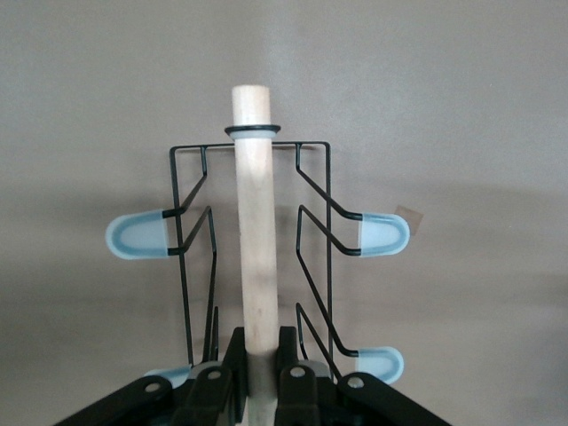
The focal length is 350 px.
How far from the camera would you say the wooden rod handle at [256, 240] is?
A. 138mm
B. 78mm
A.
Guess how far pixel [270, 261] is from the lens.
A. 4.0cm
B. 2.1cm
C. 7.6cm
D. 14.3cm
D.
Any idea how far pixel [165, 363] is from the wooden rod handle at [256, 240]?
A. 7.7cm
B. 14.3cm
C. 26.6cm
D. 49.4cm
C.
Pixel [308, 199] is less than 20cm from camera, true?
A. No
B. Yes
A.
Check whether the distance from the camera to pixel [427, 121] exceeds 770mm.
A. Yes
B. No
B.
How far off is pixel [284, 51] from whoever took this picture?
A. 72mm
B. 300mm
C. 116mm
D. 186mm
B.
